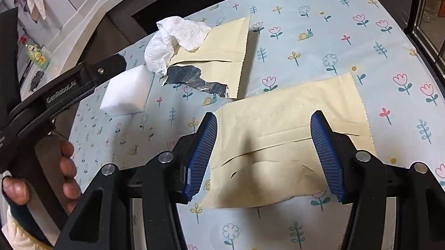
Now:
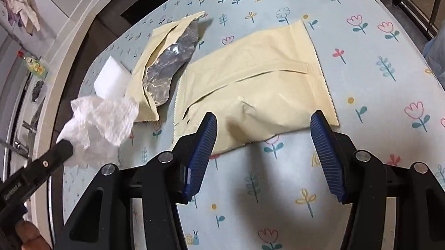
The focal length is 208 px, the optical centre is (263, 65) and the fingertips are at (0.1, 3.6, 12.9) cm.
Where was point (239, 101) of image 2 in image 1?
[298, 165]
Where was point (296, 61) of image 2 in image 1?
[349, 122]
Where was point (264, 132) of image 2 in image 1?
[314, 189]
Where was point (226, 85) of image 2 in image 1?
[282, 143]
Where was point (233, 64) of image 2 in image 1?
[287, 118]
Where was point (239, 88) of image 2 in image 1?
[296, 148]
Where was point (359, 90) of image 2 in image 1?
[401, 151]
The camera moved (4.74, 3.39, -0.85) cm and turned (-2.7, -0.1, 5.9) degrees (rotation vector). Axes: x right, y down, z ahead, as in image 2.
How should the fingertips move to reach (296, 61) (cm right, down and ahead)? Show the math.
Match in image 1: (349, 122)
Lens distortion: too large to triangulate
Estimated depth ~ 16.1 cm
Right of the camera = (x - centre x) * depth / focal length = (296 - 263) * 16.1 / 208 = 2.6 cm
Down from the camera = (y - centre y) * depth / focal length = (61 - 65) * 16.1 / 208 = -0.3 cm
From the fingertips = (right, down, depth) - fingertips = (2.6, -0.3, 16.1) - (0.1, 3.6, 12.9) = (2.5, -3.9, 3.2) cm
If I closed now, would that point be between the fingertips? no
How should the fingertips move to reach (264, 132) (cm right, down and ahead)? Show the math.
Match in image 1: (314, 189)
Lens distortion: too large to triangulate
Estimated depth ~ 14.5 cm
Right of the camera ~ 0.1 cm
Down from the camera ~ 4.9 cm
From the fingertips = (right, down, depth) - fingertips = (0.1, 4.9, 14.5) - (0.1, 3.6, 12.9) = (0.0, 1.3, 1.6) cm
If I closed now, would that point be between the fingertips? maybe
